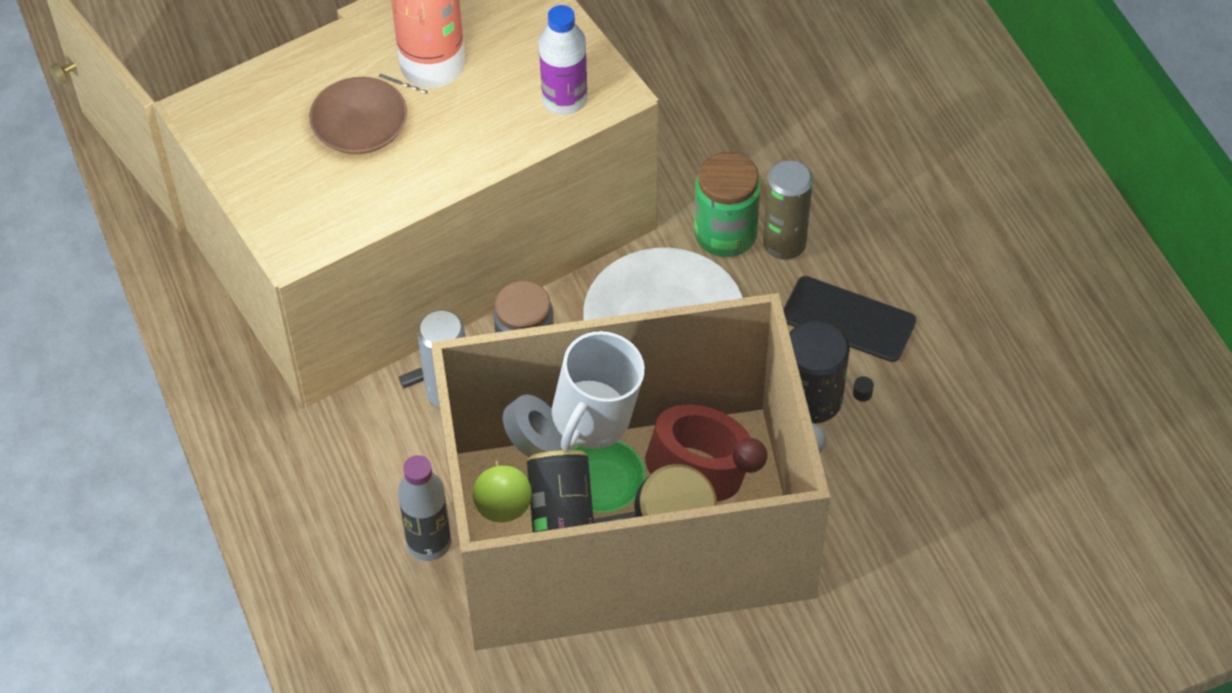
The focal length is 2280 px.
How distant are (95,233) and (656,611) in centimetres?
169.4

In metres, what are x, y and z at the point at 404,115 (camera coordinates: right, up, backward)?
(-0.237, 0.259, -2.553)

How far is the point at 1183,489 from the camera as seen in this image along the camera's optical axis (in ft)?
8.470

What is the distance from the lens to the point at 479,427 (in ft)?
8.449

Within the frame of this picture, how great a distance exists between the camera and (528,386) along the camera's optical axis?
99.30 inches

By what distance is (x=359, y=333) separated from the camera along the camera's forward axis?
8.544ft

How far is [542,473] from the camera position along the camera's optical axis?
2.398m

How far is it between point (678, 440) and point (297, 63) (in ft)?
2.034

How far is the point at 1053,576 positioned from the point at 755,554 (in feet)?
1.181

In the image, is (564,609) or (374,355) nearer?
(564,609)

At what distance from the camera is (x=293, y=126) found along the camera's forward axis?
8.478ft

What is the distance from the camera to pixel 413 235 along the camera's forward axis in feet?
8.277

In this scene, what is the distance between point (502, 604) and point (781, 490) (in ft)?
1.223

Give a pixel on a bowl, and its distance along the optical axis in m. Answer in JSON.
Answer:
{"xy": [358, 115], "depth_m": 2.588}

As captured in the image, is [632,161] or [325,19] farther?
[325,19]

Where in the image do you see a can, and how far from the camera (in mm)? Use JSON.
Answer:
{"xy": [821, 367], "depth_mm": 2547}

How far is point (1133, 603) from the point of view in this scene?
8.206 feet

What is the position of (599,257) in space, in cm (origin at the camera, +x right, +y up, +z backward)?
(-2.0, 10.8, -277.0)

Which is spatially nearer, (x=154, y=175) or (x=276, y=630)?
(x=276, y=630)
